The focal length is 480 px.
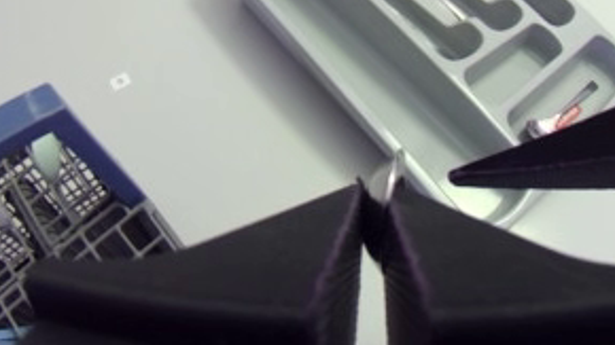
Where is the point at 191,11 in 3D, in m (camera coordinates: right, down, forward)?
(-0.121, -0.158, 0.459)

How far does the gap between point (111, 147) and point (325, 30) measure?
228 millimetres

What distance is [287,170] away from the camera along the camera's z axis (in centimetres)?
38.0

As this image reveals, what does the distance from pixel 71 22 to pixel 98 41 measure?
5.1 cm

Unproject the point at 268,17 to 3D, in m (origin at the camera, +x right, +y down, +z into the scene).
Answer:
(-0.035, -0.131, 0.396)

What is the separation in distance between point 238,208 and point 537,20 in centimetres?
32.4

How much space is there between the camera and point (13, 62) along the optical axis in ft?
1.38

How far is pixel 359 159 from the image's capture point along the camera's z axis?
386mm

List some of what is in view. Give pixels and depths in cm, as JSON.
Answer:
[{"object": "grey drawer organizer", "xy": [348, 20], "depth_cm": 44.1}]

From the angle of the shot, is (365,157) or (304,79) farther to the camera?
(304,79)

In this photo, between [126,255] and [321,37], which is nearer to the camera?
[126,255]

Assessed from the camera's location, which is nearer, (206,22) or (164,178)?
(164,178)

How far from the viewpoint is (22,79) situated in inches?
16.23

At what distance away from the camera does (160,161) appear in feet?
1.24

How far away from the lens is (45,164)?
0.733 feet

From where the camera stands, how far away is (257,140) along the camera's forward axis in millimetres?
392

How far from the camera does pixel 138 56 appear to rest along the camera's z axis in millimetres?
430

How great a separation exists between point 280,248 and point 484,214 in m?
0.33
